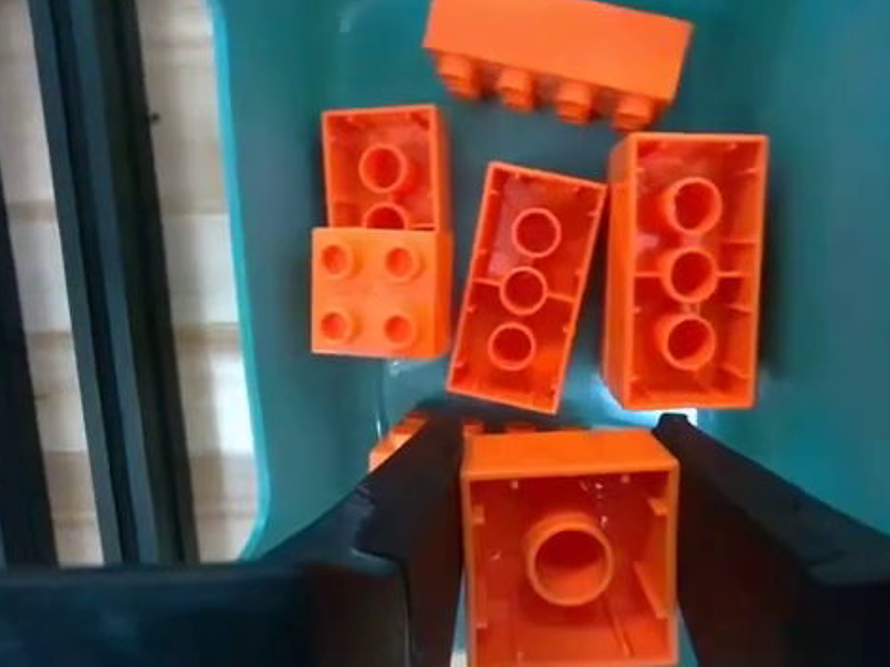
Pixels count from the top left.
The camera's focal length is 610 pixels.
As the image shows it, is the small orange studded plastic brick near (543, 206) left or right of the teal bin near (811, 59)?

left

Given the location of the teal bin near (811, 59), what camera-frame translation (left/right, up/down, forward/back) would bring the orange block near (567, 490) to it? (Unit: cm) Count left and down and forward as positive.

[-5.9, -8.4, 4.7]

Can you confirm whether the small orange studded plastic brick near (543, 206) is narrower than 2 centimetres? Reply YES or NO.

NO.

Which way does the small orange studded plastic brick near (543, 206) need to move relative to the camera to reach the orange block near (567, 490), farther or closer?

closer

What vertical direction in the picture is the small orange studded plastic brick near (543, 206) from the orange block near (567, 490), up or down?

up

